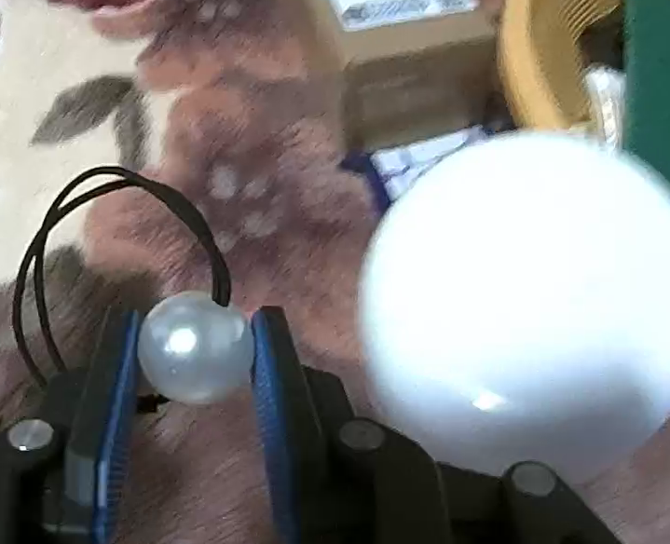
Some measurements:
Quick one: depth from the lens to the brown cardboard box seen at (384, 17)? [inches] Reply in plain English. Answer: Roughly 10.8 inches.
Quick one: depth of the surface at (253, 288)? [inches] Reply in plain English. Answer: Roughly 11.5 inches.
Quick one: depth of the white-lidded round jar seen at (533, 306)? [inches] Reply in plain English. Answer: Roughly 5.4 inches.
